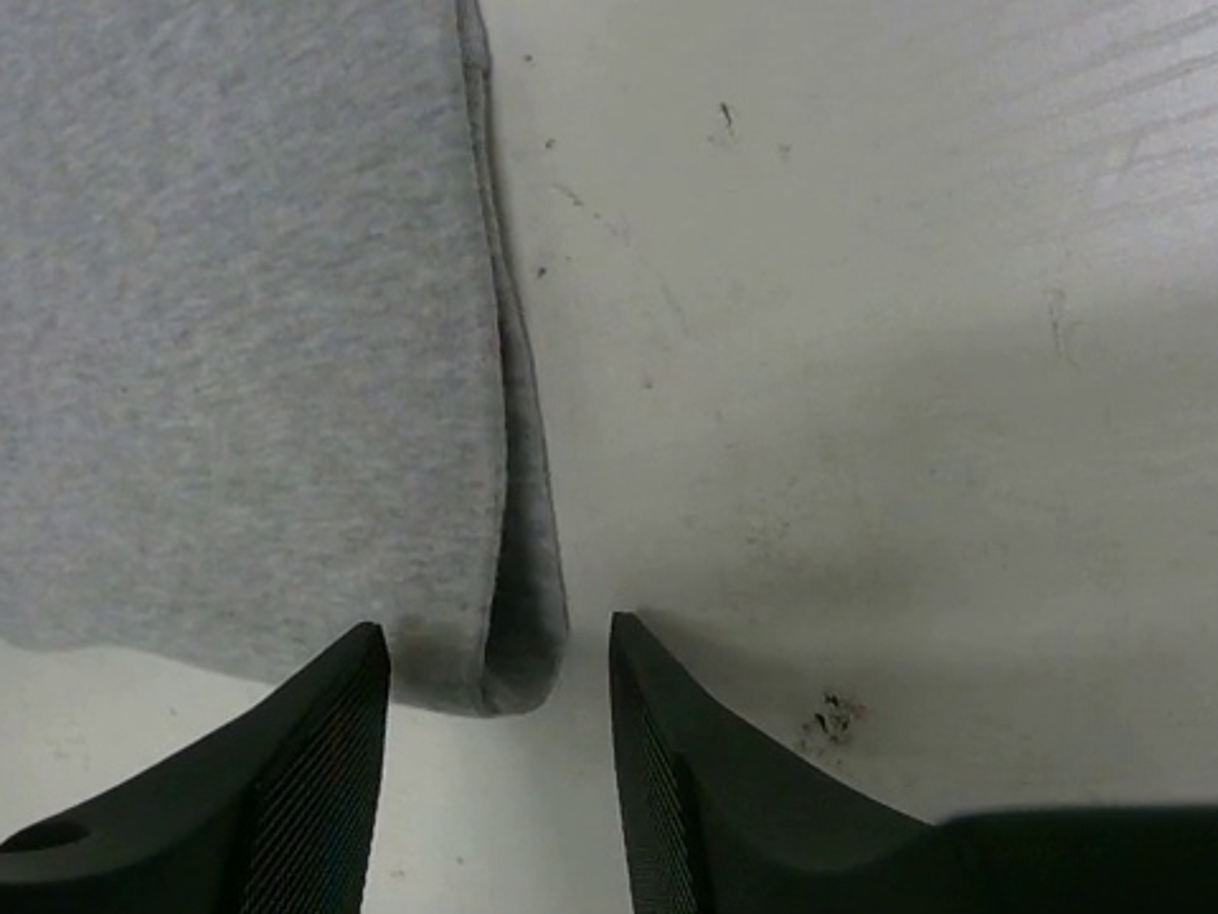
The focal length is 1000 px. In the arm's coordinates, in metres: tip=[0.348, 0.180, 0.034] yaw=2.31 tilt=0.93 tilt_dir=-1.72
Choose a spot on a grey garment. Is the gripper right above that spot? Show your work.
Grey garment: at (133, 333)
Spot straight below the gripper: (553, 616)
Offset right in the image ≈ -0.115 m
Offset up in the image ≈ 0.045 m
Image right, in the arm's axes = (cos(yaw), sin(yaw)) = (cos(2.31), sin(2.31)) = (-0.674, 0.739)
Image up, in the arm's axes = (-sin(yaw), cos(yaw)) = (-0.739, -0.674)
Move = offset right * image right + offset up * image up = -0.115 * (-0.674, 0.739) + 0.045 * (-0.739, -0.674) = (0.044, -0.115) m
Target = tip + move = (0.348, 0.180) + (0.044, -0.115) = (0.392, 0.065) m
Length of the move = sqrt(0.044^2 + (-0.115)^2) = 0.123 m
Lined up (within 0.02 m)? 0.123 >= 0.02, so no
